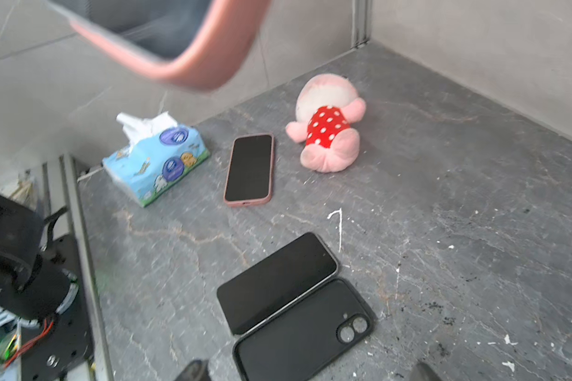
**Question:** Tell me if the gripper is on the right or left side of the pink plush toy as shown in the photo.
**Answer:** left

**Question:** vertically in the picture, does the pink plush toy go down or up to reach the pink phone case at x=261, y=200?
**Answer:** down

**Question:** Left or right: which lateral move takes the gripper away from the pink phone case at x=261, y=200?
**Answer:** right

**Question:** Based on the image, should the gripper go left or right to approach the black phone case at x=289, y=348?
**Answer:** left

**Question:** So to get the pink plush toy to the black phone case at x=289, y=348, are we moving it closer to the camera or farther from the camera?
**Answer:** closer

**Question:** If the pink phone case at x=261, y=200 were slid to the black phone case at x=289, y=348, which way would it move in the image, down or up?
**Answer:** down

